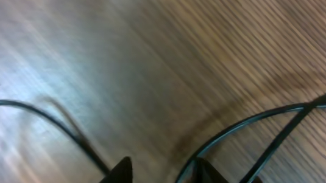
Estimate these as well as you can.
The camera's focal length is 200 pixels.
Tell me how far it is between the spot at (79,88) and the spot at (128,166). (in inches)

Straight line: 2.7 inches.

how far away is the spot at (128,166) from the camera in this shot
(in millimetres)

82 millimetres.

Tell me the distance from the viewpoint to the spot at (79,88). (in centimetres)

That's 12.7 centimetres.

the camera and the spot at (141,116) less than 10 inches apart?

Yes

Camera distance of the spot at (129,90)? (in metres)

The spot at (129,90) sits about 0.122 metres away.

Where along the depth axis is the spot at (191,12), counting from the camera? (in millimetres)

It's roughly 116 millimetres from the lens.

